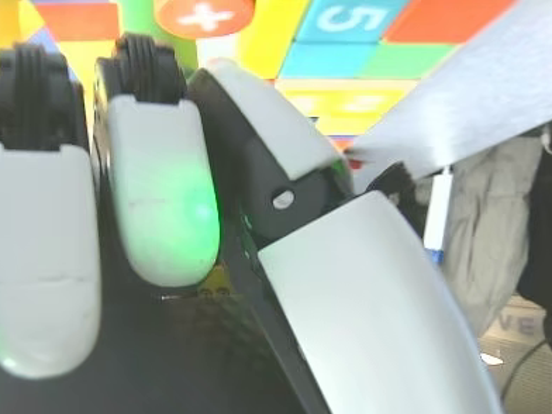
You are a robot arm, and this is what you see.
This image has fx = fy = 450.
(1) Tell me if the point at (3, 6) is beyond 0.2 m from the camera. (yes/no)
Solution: No.
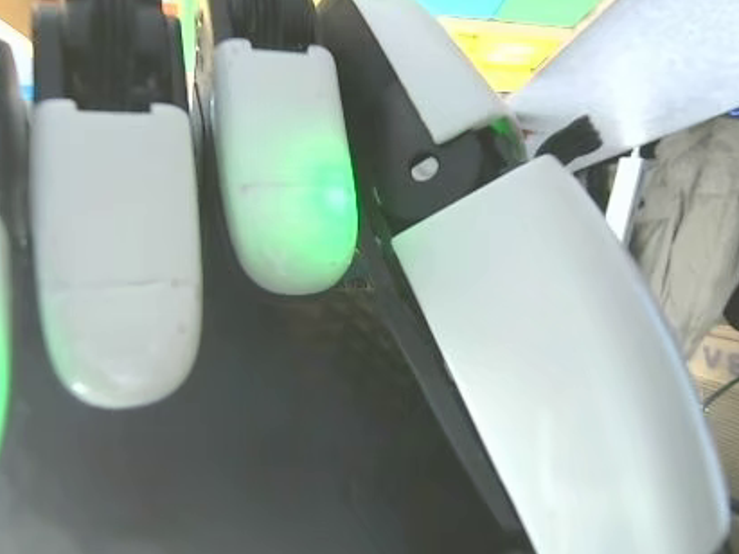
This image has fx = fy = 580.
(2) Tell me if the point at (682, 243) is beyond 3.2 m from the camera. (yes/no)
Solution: No.
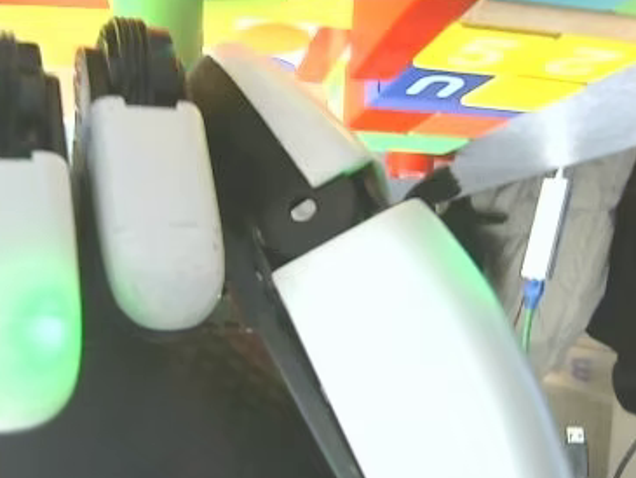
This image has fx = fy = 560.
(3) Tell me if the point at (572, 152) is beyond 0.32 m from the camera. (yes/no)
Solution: Yes.
